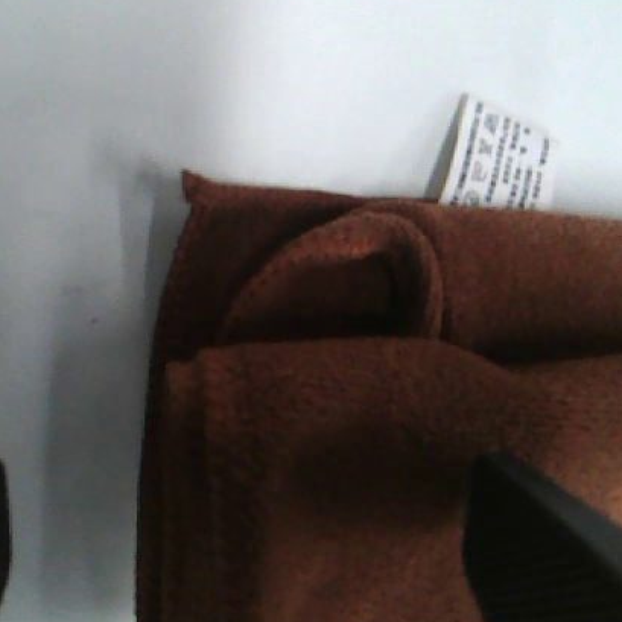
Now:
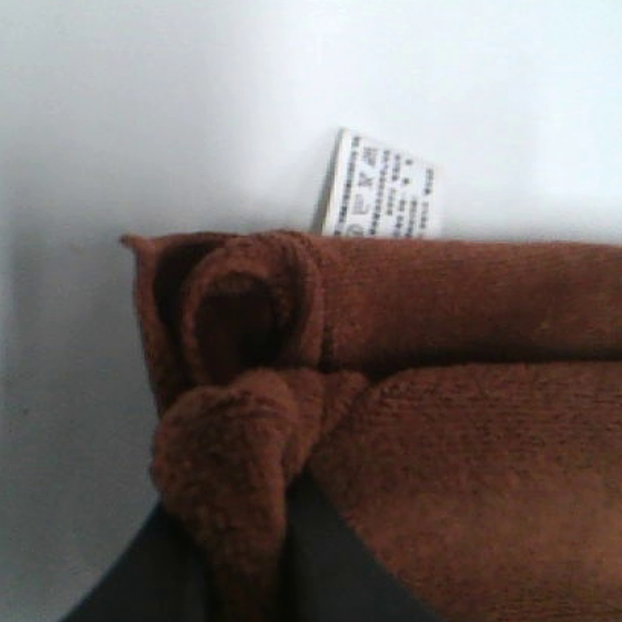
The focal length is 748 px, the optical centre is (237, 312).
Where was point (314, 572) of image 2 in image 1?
on the gripper
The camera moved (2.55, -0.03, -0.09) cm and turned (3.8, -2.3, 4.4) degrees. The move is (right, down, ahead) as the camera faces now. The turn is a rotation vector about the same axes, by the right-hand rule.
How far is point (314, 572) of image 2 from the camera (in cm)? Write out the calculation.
Same point in image 1: it moves with the camera, so can't triangulate
Depth ≈ 8.3 cm
